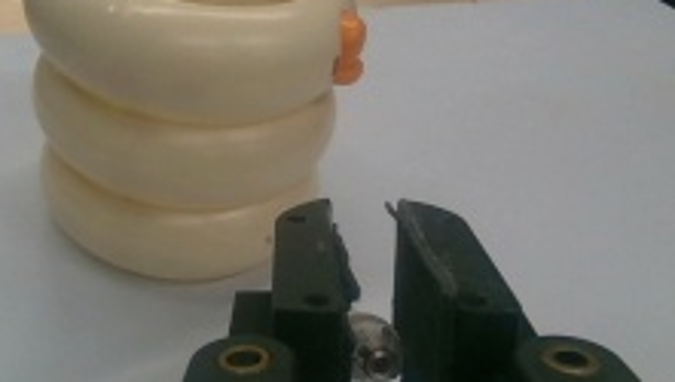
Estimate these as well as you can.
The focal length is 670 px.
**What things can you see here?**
There's a cream, ringed container with a small orange piece on its side, and a dark two-fingered gripper over a pale surface.

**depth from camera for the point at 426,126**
about 35.2 centimeters

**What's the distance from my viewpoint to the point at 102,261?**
about 22.9 centimeters

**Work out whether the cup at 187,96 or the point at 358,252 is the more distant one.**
the point at 358,252

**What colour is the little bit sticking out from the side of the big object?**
It's orange.

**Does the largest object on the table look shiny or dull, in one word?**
Shiny

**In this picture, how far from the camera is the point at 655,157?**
about 37.7 centimeters

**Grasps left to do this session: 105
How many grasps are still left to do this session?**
There are 105 grasps left to do.

